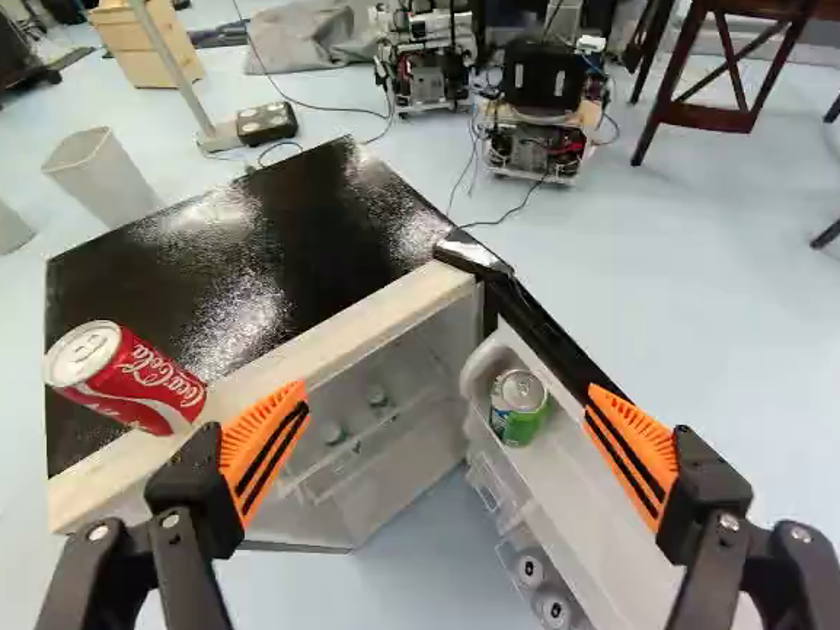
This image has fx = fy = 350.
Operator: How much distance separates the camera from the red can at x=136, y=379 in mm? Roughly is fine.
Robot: 253 millimeters from the camera.
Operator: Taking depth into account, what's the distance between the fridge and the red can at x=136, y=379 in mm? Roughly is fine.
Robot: Looks like 268 millimeters.
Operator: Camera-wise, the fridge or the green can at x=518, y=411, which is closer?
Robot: The closer one is the green can.
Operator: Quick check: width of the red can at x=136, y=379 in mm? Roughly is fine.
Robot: Close to 59 millimeters.
